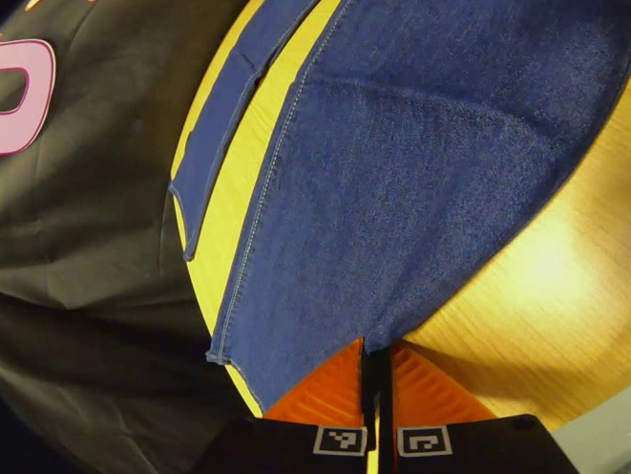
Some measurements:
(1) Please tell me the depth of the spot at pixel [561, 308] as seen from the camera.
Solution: ~7.7cm
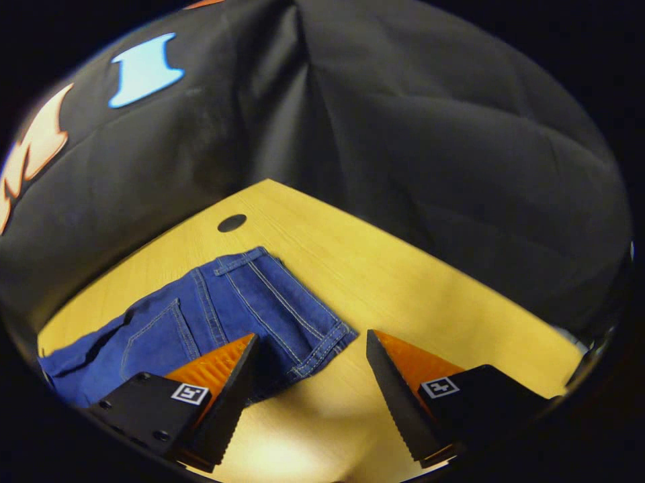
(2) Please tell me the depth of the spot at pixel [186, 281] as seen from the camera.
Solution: ~22.2cm
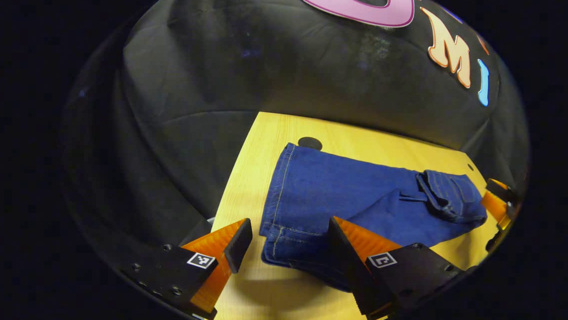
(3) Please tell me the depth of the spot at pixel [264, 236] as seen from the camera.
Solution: ~17.6cm
